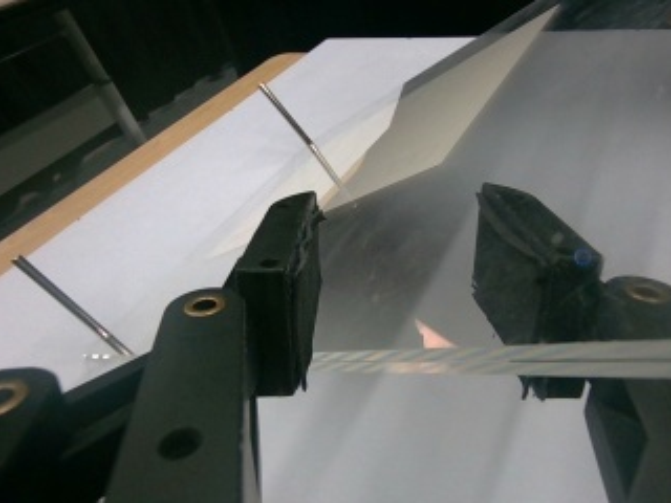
For this image, determine the depth of point (x=158, y=162).
0.463 m
More than 0.096 m between the camera and point (x=451, y=432)?
yes
distance camera point (x=256, y=139)
0.451 m
